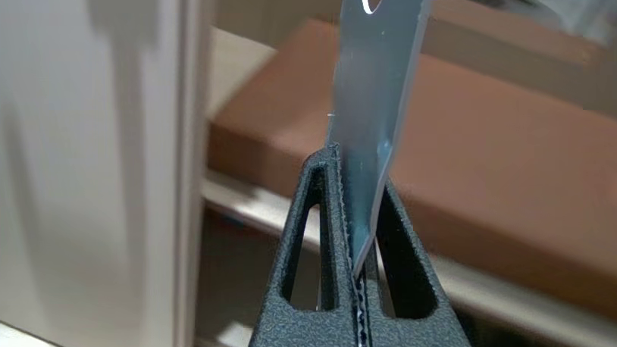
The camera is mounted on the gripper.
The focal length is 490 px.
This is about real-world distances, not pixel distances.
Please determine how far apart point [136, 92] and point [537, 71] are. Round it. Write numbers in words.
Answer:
Thirty-one inches.
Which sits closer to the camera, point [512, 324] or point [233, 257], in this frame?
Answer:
Point [512, 324].
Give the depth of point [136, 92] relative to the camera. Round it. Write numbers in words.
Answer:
Twenty inches.
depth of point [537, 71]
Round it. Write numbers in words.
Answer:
Thirty-eight inches.
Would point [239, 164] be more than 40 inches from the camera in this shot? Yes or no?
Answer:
No.
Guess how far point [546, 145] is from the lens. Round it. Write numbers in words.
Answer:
Thirty-two inches.
